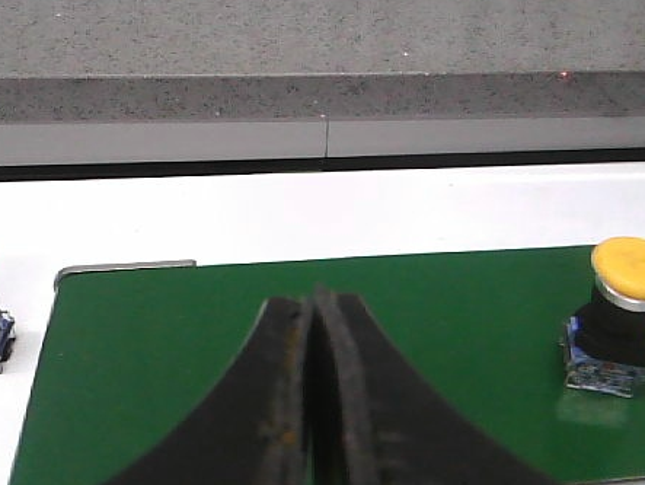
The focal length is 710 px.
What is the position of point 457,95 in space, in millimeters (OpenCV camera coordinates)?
(107, -116, 557)

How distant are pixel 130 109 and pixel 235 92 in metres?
0.08

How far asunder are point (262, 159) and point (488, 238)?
196mm

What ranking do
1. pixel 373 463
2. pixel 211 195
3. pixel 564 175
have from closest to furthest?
pixel 373 463, pixel 211 195, pixel 564 175

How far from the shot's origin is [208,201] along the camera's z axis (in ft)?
1.86

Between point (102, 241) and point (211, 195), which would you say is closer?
point (102, 241)

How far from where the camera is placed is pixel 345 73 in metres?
0.54

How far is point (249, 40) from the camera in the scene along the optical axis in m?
0.57

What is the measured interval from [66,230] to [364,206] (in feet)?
0.75

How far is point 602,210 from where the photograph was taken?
57.8 centimetres

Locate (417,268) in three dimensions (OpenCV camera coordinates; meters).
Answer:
(0.055, 0.015, 0.419)

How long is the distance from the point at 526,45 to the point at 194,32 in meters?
0.28

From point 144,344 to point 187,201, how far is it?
21.2cm

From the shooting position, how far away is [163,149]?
582 mm

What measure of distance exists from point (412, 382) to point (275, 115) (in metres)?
0.49

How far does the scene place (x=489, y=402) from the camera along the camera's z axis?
356 mm

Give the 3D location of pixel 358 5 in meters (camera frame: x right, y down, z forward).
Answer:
(0.033, -0.215, 0.633)

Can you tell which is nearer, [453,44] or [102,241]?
[102,241]

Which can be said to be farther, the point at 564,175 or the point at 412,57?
the point at 564,175

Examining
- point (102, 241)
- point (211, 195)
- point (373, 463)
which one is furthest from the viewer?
point (211, 195)

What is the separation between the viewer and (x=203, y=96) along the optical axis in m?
0.54

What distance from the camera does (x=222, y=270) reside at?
0.41 metres

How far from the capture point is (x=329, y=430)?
10.7 cm
